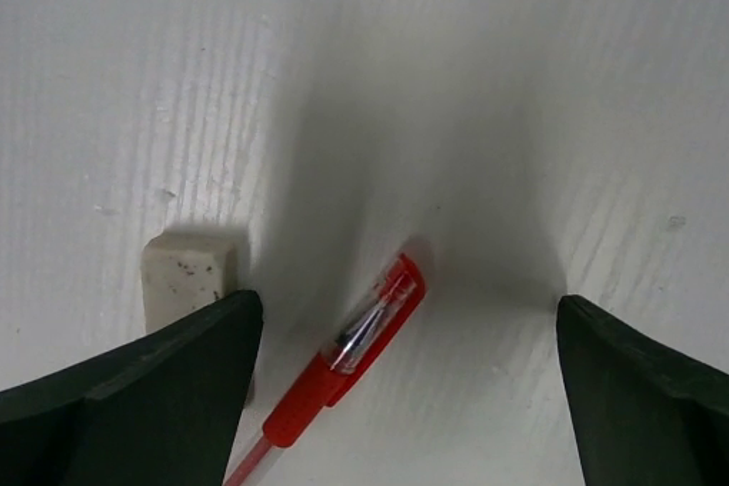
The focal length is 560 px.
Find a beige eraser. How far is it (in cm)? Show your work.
Location: (189, 278)
Opposite edges: (142, 281), (238, 277)
Size in pixels = √((238 − 142)² + (281 − 277)²) = 96 px
Real size ≈ 2.3 cm
Depth = focal length × real size / size in pixels = 560 × 2.3 / 96 = 13.4 cm
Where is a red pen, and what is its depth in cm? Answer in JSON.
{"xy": [343, 352], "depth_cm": 14.8}
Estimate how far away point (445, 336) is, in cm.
15.2
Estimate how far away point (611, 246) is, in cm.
14.5
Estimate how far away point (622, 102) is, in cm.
13.3
